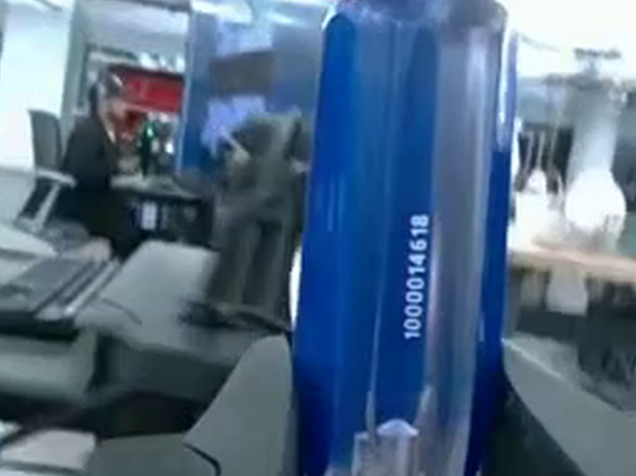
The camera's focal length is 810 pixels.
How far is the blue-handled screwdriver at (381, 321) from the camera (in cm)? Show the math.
Actual span ≈ 2.3 cm
Endpoints: (298, 317), (503, 328)
Apparent span = √((503 - 298)² + (328 - 317)²) = 205 px
Depth = focal length · actual span / apparent span = 810 · 2.3 / 205 = 9.1 cm
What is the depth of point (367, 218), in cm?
8.4
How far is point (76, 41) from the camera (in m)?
4.930
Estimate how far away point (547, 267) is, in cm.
230.6
